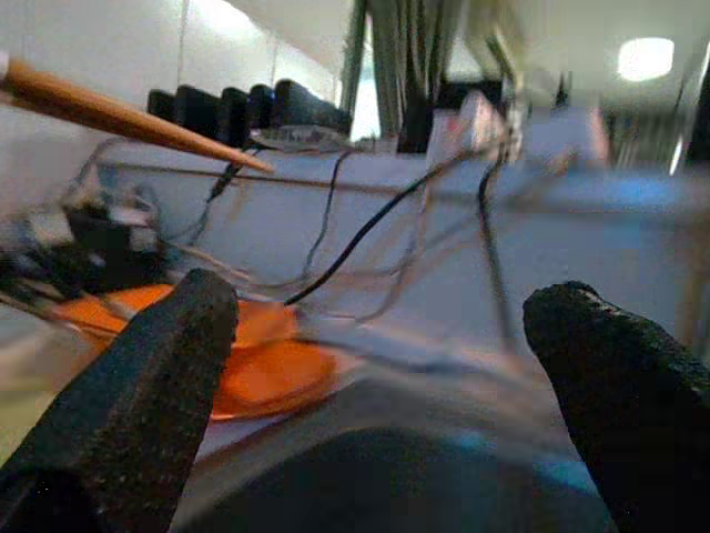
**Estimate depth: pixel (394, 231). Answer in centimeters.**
49.5 cm

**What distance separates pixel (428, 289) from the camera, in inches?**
19.2 in

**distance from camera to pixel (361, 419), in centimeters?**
37.6 cm

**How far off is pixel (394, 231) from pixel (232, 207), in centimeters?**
26.5 cm

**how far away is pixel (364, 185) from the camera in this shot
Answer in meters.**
0.505 m

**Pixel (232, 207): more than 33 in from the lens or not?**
no

